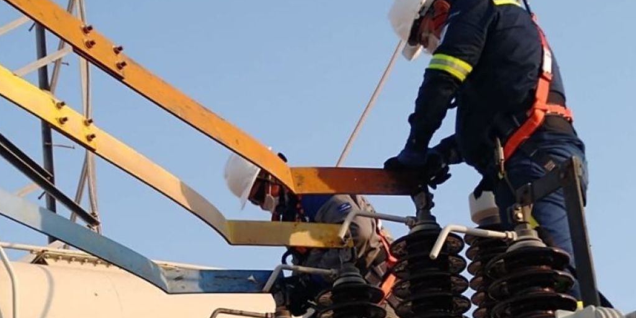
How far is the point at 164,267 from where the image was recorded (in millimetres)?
5053

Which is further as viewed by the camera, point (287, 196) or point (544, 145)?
point (287, 196)

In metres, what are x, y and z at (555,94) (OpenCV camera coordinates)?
(0.92, -0.25, 5.12)

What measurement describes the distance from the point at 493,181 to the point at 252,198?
336 cm

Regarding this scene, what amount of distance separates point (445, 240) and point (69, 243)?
124 centimetres

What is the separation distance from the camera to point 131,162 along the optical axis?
4.63 metres

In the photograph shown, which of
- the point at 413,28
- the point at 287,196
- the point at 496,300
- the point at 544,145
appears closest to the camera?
the point at 496,300

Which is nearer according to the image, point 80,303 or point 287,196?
point 80,303

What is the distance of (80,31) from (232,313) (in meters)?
1.10

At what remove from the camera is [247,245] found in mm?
4976

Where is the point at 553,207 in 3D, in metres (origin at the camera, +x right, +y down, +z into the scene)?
(0.82, 0.17, 4.65)

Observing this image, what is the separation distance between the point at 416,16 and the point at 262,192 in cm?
267

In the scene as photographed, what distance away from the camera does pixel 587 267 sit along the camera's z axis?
3.75 meters

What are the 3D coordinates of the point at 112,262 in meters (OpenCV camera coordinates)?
(-0.70, 0.35, 4.54)

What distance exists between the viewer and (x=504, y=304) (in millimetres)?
3926

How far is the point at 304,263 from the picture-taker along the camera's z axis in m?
6.69

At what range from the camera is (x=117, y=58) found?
4.57 m

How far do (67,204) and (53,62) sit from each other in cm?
260

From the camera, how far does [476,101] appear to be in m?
5.06

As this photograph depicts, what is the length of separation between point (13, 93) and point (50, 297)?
2.00 m

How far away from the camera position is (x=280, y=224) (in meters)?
5.05

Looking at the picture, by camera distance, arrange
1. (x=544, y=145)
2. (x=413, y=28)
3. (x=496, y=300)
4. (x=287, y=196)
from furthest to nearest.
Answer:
1. (x=287, y=196)
2. (x=413, y=28)
3. (x=544, y=145)
4. (x=496, y=300)

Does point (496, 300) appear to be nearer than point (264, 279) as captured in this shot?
Yes
